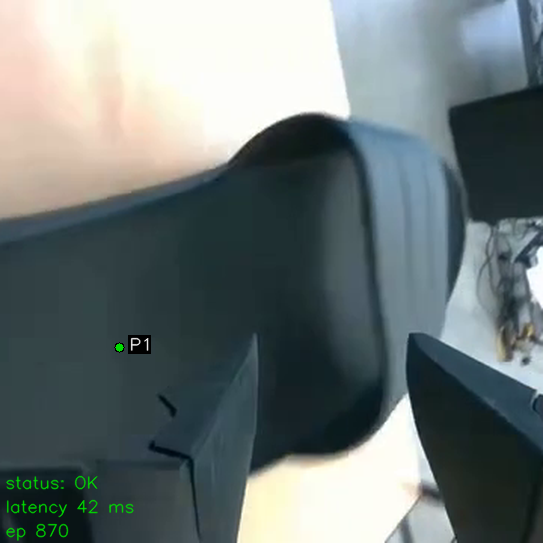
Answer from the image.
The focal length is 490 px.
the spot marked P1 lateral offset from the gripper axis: 116 mm left.
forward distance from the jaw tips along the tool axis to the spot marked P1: 159 mm.
